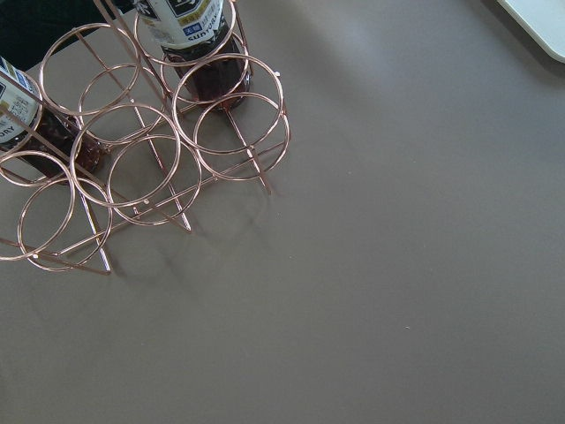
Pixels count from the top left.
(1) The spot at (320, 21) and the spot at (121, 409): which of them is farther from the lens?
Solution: The spot at (320, 21).
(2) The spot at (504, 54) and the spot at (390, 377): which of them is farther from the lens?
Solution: The spot at (504, 54).
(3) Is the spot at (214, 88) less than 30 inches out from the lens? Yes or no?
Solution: Yes.
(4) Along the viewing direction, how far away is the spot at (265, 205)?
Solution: About 16.3 inches.
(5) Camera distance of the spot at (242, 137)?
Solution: About 17.0 inches.
